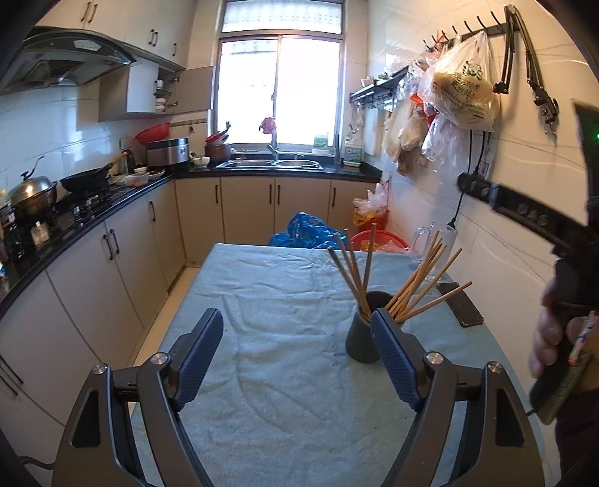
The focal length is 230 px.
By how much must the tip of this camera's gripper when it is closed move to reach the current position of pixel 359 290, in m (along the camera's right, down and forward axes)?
(0.088, 0.023, 0.183)

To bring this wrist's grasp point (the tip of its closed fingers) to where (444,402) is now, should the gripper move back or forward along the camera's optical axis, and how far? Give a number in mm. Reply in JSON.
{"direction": "back", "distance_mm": 77}

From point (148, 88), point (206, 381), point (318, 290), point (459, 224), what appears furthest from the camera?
point (148, 88)

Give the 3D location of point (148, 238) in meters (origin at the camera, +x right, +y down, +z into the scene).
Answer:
(-0.882, -0.066, 1.154)

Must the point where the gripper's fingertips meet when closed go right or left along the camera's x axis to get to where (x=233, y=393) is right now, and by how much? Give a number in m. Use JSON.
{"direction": "left", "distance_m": 0.094}

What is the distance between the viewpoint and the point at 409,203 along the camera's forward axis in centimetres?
108.1

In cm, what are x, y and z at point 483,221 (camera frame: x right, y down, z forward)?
(60.5, -9.0, 56.3)

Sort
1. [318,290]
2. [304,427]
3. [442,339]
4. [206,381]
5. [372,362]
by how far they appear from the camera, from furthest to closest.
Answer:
[318,290] > [442,339] > [372,362] > [206,381] > [304,427]

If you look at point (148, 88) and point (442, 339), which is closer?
point (442, 339)

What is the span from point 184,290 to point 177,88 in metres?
1.764

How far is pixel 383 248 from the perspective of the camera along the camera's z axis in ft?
3.456

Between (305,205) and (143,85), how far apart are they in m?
1.511

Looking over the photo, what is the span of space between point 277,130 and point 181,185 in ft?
3.207

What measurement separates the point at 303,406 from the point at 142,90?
1.877 meters

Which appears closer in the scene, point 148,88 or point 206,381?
point 206,381

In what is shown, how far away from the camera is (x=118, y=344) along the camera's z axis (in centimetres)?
81.7

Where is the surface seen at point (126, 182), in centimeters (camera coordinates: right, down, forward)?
(-104.2, -40.6, 107.5)

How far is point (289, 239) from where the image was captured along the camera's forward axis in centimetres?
100.3

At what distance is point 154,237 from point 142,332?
1.913 ft

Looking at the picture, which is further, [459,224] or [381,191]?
[381,191]

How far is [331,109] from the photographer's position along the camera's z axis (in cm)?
179.5

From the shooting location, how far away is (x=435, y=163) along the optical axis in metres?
0.664

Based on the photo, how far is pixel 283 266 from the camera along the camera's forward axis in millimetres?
593

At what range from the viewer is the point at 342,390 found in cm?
30.2

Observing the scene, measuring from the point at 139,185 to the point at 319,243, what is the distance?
109.4cm

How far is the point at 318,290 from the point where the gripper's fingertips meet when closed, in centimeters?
39.7

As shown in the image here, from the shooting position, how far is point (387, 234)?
106.8 centimetres
